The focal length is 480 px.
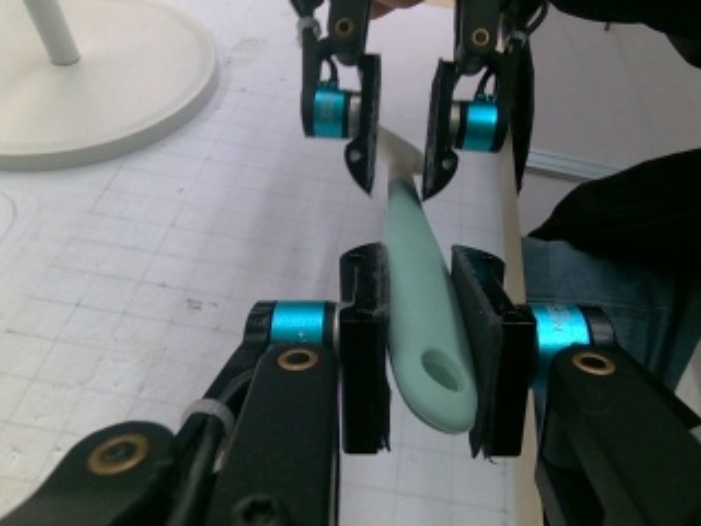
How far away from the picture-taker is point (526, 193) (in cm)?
112.6

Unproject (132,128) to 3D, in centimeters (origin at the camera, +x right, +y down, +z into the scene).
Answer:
(-13.8, -8.5, 30.6)

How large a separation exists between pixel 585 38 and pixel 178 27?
1644 mm

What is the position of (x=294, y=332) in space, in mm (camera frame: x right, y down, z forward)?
(-9, 11, 80)

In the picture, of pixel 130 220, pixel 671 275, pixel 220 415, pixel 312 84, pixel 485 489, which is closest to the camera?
pixel 220 415

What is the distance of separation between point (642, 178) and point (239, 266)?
11.81 inches

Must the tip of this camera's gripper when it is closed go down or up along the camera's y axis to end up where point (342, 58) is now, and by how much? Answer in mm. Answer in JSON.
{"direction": "up", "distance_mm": 70}

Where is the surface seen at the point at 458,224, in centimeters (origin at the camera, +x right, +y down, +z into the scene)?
(6.7, -2.4, 29.0)

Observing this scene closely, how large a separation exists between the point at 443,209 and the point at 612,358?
9.28 inches

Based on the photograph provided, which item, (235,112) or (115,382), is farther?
(235,112)

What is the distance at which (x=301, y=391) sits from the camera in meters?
0.064

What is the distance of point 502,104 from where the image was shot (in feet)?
0.466

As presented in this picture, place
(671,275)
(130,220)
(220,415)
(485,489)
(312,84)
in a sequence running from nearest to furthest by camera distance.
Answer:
(220,415) → (312,84) → (485,489) → (130,220) → (671,275)

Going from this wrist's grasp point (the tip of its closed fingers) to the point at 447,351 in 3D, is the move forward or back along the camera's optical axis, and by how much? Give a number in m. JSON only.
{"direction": "back", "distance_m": 0.032}

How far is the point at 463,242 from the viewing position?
28.2cm

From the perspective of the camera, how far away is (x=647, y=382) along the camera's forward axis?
63 mm

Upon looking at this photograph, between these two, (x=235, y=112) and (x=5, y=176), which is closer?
(x=5, y=176)

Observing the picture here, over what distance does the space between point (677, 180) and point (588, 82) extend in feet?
4.316

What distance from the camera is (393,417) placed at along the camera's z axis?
0.713 feet

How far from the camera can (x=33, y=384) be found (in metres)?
0.217

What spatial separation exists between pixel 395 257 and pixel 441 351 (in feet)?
0.094

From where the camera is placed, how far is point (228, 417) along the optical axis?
66mm

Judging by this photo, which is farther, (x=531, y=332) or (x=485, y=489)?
(x=485, y=489)

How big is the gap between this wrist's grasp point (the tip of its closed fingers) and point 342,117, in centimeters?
6.2

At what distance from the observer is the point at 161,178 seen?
297 millimetres

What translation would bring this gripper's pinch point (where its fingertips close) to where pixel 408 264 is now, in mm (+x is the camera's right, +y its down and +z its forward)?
(-3, -7, -13)

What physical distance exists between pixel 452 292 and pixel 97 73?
34.2 cm
